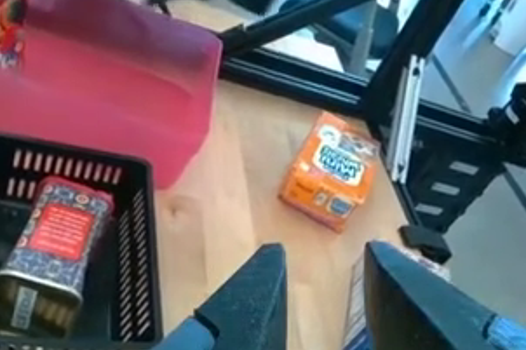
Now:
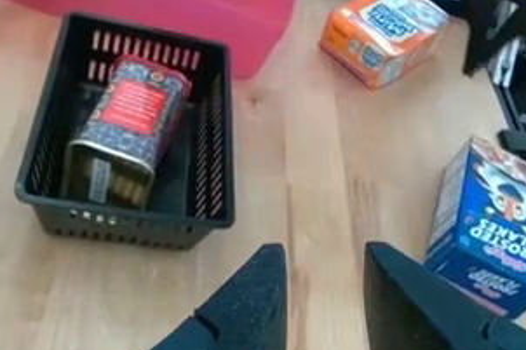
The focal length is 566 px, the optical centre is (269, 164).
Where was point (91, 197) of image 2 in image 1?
[13, 324]
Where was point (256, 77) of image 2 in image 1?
[175, 186]
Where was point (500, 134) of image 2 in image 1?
[401, 230]
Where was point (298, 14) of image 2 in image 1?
[214, 125]
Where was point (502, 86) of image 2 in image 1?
[400, 183]
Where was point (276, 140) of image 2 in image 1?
[195, 249]
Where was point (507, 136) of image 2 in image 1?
[407, 231]
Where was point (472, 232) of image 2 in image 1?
hidden
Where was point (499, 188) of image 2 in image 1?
hidden
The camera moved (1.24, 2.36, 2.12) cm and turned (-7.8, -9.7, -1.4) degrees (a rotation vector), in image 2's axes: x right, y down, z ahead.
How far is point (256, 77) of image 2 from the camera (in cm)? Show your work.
Same point in image 1: (175, 186)
Lens distortion: small
With the camera's turn undone = (175, 186) rotated by (7.8, 9.7, 1.4) degrees = (272, 108)
Shift in y = 108 - 77 = 31 px
Pixels from centre = 108 - 164 = -56 px
Depth = (focal length * move down - pixels from centre * move ahead) / shift = (566 * 2.36 - (-56) * 2.12) / 31 = (1335.76 - (-118.72)) / 31 = 1454.48 / 31 = 46.9 cm
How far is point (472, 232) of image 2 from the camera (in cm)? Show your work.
Same point in image 1: hidden, so can't triangulate
Depth: about 37.4 cm
